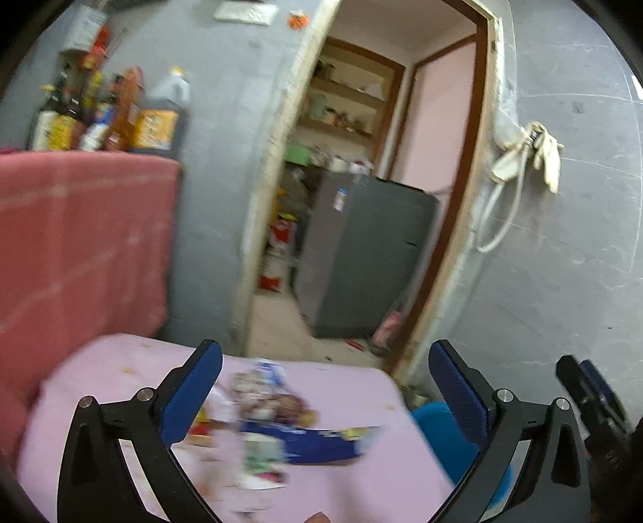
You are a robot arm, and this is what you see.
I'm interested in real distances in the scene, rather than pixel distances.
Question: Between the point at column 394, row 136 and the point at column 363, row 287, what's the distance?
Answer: 1299mm

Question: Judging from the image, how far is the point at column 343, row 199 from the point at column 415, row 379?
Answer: 904mm

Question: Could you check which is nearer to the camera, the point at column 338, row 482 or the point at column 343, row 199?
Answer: The point at column 338, row 482

